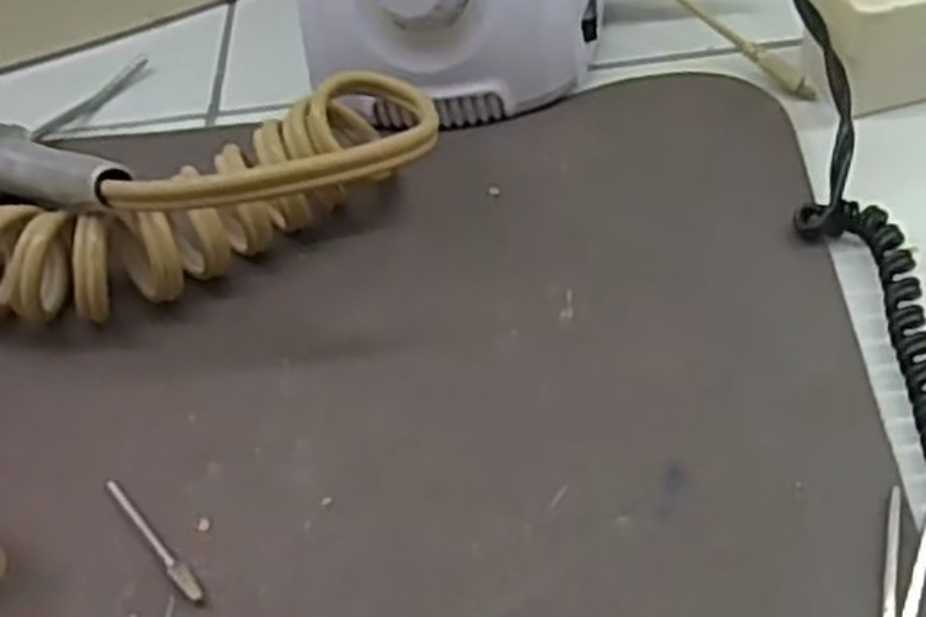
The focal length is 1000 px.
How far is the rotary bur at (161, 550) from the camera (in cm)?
26.1
